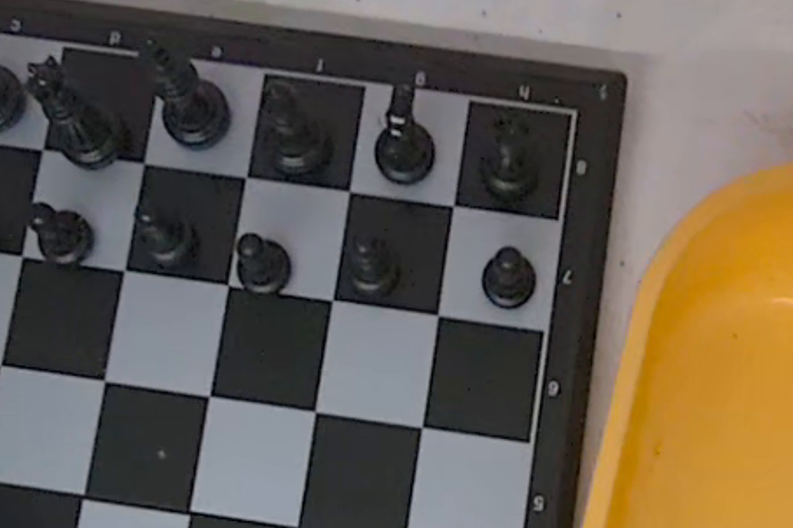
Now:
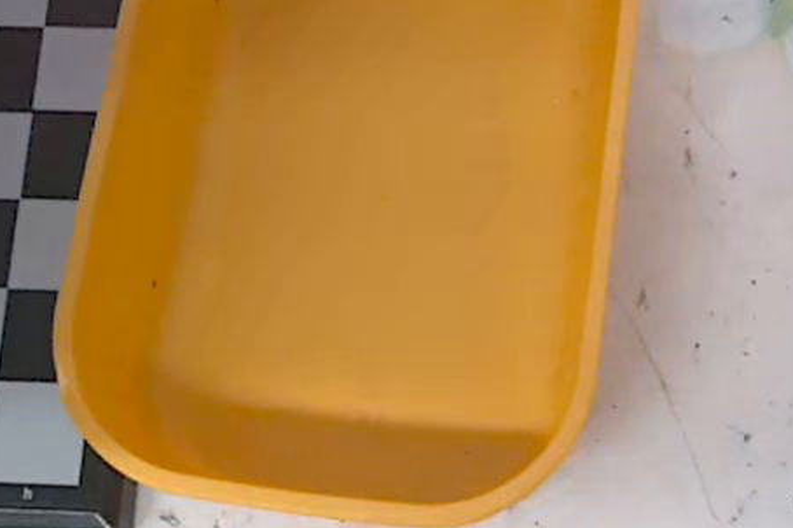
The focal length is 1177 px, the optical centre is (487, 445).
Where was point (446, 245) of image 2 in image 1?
out of view
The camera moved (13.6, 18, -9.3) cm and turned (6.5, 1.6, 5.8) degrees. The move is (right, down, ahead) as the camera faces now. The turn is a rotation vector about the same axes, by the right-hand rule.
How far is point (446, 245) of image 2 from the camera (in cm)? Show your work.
In image 1: out of view, so can't triangulate
Depth ≈ 42.3 cm
